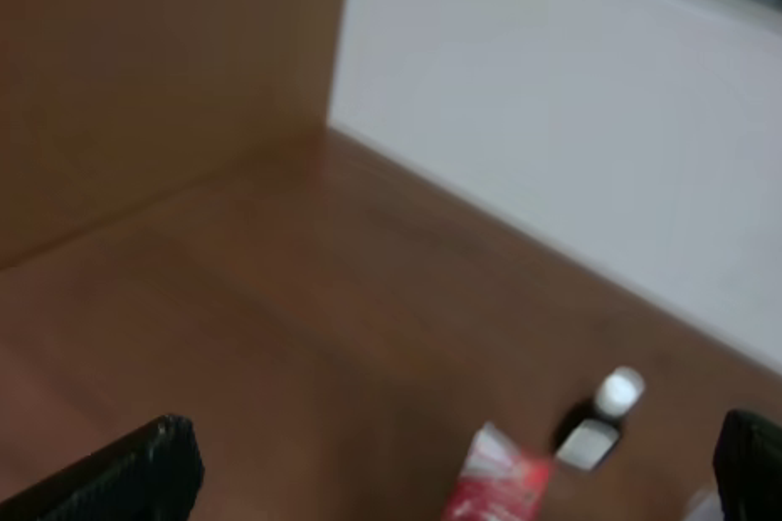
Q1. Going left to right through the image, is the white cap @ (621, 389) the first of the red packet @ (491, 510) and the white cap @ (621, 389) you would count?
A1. no

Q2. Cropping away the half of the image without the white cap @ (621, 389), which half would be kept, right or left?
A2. right

